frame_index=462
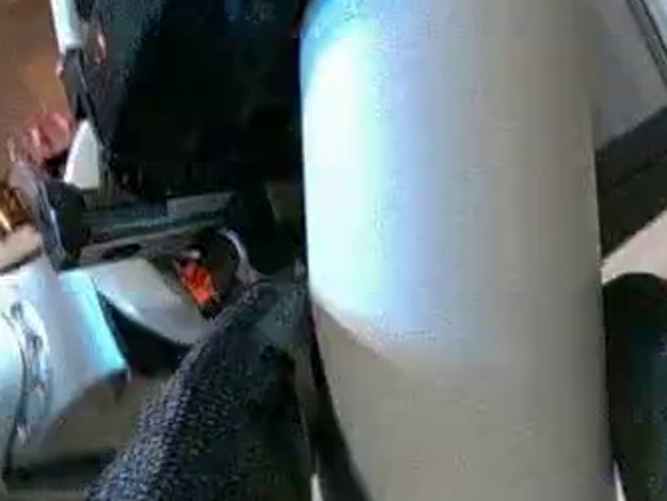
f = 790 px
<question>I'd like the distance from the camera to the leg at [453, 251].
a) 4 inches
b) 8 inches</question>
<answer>a)</answer>
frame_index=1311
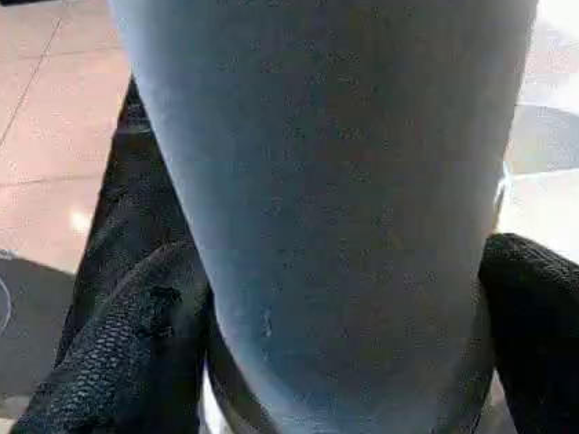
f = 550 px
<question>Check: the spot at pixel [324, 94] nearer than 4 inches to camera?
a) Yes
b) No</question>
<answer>a)</answer>
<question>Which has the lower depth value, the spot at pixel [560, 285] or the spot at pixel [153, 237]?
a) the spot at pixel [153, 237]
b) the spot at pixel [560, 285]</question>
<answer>b)</answer>
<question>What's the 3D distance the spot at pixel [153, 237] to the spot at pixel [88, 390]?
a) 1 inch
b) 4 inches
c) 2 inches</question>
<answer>b)</answer>
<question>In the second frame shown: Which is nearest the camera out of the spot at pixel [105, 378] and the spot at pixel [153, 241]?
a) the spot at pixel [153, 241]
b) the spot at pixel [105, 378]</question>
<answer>b)</answer>
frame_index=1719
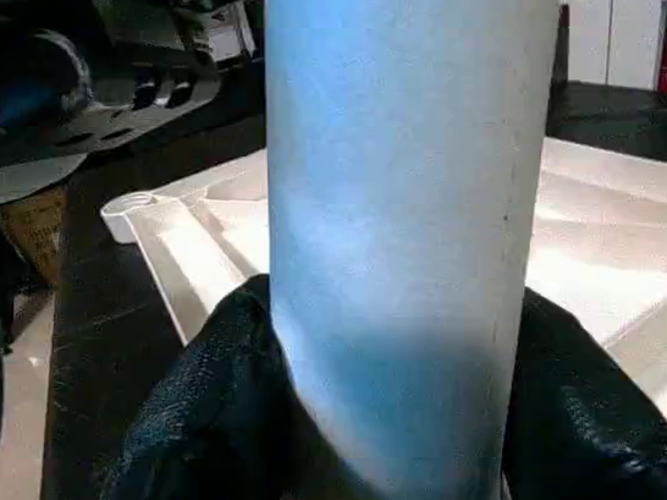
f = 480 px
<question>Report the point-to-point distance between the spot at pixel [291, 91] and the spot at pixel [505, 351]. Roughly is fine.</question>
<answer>2 inches</answer>
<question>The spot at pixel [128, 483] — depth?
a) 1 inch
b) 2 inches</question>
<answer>b)</answer>
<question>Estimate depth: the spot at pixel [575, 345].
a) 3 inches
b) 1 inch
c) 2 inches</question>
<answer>a)</answer>
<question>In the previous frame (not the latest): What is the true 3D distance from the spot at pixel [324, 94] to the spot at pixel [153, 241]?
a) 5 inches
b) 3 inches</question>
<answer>a)</answer>
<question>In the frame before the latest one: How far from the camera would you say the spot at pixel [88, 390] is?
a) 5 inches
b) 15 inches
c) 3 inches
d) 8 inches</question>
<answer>c)</answer>
